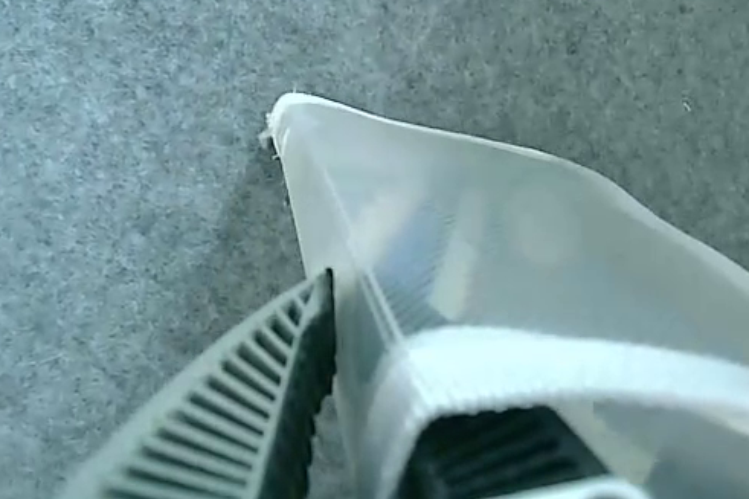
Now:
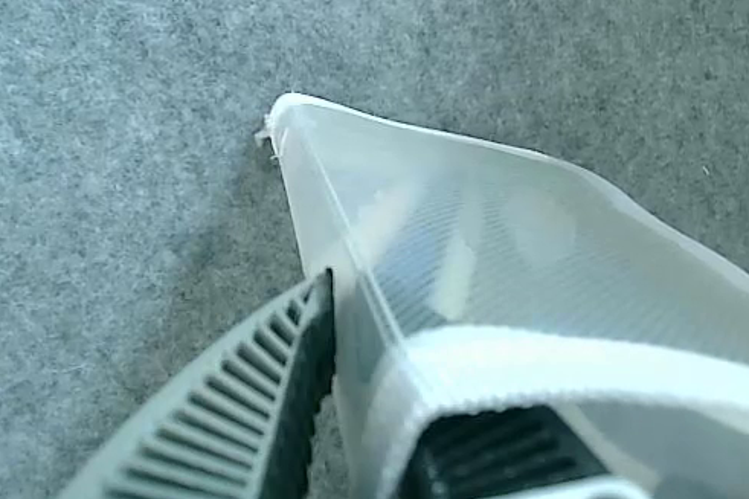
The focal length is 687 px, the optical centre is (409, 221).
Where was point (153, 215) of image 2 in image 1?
[116, 199]
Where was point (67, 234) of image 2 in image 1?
[31, 224]
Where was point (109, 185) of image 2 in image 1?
[67, 171]
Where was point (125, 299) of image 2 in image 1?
[97, 285]
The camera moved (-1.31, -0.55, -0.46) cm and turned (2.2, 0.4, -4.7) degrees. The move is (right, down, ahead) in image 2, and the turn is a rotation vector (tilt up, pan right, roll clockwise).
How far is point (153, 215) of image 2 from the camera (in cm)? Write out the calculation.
Same point in image 1: (116, 199)
Lens distortion: small
Without the rotation = (116, 199) rotated by (-2.2, -0.4, 4.7) degrees = (112, 201)
Shift in x = 112 - 153 = -41 px
Pixels from centre = 112 - 409 = -297 px
Depth = (focal length × move right - pixels from centre × move ahead) / shift = (687 × (-1.31) - (-297) × (-0.46)) / (-41) = (-899.97 - 136.62) / (-41) = -1036.59 / (-41) = 25.3 cm
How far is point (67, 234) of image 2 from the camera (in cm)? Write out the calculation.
Same point in image 1: (31, 224)
Lens distortion: small
Without the rotation = (31, 224) rotated by (-2.2, -0.4, 4.7) degrees = (25, 219)
Shift in x = 25 - 67 = -42 px
Pixels from centre = 25 - 409 = -384 px
Depth = (focal length × move right - pixels from centre × move ahead) / shift = (687 × (-1.31) - (-384) × (-0.46)) / (-42) = (-899.97 - 176.64) / (-42) = -1076.61 / (-42) = 25.6 cm
